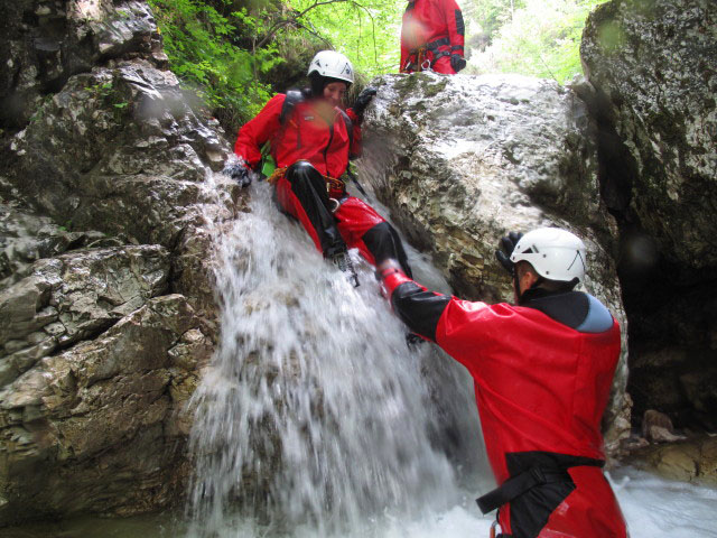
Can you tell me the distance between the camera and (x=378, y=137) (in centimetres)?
525

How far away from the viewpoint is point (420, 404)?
385cm

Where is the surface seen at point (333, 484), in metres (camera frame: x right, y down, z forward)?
(-0.22, 1.87, 3.35)

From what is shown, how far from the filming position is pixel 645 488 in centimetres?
370

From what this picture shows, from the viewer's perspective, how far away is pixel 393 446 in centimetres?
354

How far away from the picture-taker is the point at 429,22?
6.27 metres

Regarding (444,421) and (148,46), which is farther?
(148,46)

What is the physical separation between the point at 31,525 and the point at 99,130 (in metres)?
3.87

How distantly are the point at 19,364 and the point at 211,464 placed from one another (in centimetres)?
167

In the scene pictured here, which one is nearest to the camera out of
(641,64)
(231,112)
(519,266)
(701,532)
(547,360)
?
(547,360)

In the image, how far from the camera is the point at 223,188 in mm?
4770

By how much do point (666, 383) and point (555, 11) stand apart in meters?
20.9

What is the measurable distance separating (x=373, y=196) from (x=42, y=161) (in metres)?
4.04

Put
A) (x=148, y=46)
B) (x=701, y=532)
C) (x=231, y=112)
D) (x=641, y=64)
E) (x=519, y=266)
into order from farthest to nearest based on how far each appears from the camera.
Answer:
(x=231, y=112), (x=148, y=46), (x=641, y=64), (x=701, y=532), (x=519, y=266)

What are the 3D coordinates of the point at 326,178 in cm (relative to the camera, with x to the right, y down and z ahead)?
(-39, -109, 468)

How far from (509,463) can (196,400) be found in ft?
8.33

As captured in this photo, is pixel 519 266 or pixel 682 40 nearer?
pixel 519 266

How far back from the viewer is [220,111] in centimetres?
663

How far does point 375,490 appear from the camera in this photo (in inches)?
134

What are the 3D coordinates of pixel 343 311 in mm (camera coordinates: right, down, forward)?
(-158, 440, 4043)

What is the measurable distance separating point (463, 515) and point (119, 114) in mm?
5544

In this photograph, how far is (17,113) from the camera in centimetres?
454

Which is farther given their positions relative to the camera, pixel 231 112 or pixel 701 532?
pixel 231 112
